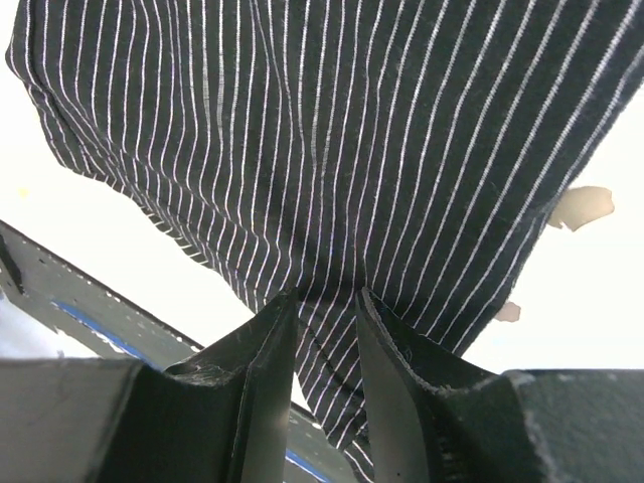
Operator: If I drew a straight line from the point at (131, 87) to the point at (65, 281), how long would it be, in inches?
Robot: 8.6 inches
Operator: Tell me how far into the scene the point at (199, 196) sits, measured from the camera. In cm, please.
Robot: 15.0 centimetres
